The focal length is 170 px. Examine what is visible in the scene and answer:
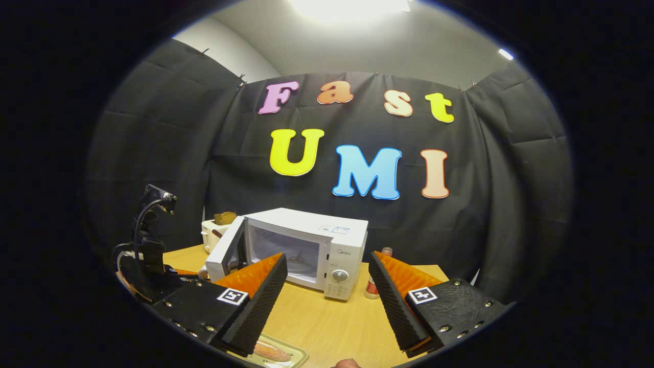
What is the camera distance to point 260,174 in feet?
3.21

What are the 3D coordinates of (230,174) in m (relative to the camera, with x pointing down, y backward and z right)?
(-0.109, -1.004, -0.677)

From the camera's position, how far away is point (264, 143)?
0.98m

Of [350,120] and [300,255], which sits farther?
[350,120]

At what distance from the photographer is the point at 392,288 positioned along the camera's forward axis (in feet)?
0.27

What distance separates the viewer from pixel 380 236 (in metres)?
0.79

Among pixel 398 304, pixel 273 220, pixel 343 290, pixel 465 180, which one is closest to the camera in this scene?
pixel 398 304

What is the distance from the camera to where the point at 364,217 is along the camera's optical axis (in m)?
0.82

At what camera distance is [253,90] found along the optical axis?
3.568ft

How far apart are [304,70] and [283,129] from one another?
6.819ft

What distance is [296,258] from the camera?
0.59m

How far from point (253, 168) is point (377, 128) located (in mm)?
817

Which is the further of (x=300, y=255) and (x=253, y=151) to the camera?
(x=253, y=151)

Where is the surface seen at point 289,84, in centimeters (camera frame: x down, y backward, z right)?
(-90.7, -101.3, -29.5)

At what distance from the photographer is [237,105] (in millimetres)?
1074

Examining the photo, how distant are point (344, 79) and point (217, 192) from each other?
1.29 m

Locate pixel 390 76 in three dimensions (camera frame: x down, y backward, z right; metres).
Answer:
(-0.912, -0.861, 0.451)

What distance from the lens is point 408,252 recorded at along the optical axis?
73.3 centimetres

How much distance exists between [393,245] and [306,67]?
290.6 centimetres

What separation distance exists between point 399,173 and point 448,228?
0.44 m

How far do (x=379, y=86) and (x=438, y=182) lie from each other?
793 millimetres

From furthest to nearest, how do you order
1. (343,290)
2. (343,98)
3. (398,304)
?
1. (343,98)
2. (343,290)
3. (398,304)

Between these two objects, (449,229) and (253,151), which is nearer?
(449,229)
